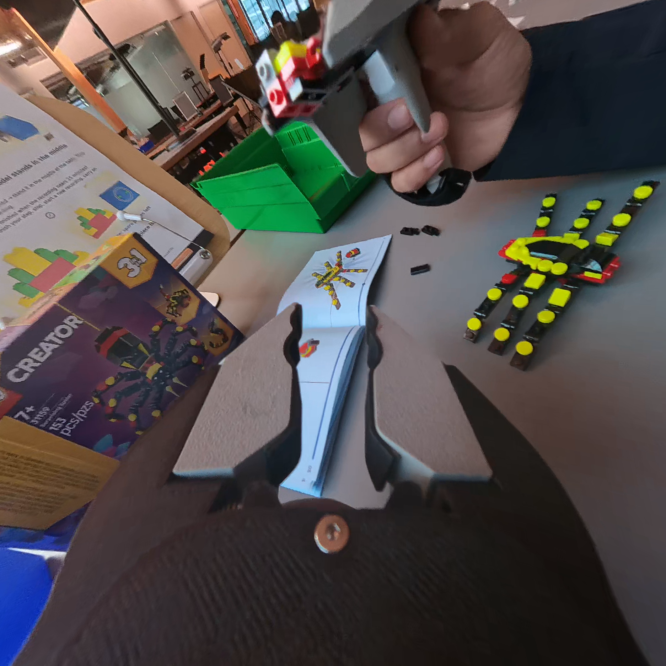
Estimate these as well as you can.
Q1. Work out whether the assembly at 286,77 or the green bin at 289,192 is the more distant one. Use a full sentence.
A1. Checking the assembly at 286,77 against the green bin at 289,192, the farther from the camera turns out to be the green bin.

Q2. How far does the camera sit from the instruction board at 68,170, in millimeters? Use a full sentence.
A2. From the viewpoint of this photo, the instruction board at 68,170 is 297 mm away.

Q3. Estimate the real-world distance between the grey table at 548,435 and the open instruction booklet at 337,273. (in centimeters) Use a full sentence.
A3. As the crow flies, the grey table at 548,435 to the open instruction booklet at 337,273 is 22.2 cm.

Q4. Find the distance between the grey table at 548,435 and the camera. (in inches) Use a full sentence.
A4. The grey table at 548,435 lies at roughly 5.7 in from the camera.

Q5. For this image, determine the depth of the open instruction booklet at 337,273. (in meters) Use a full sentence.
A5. The depth of the open instruction booklet at 337,273 is 0.303 m.

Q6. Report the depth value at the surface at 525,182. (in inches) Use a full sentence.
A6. In this image, the depth of the surface at 525,182 is roughly 10.8 in.

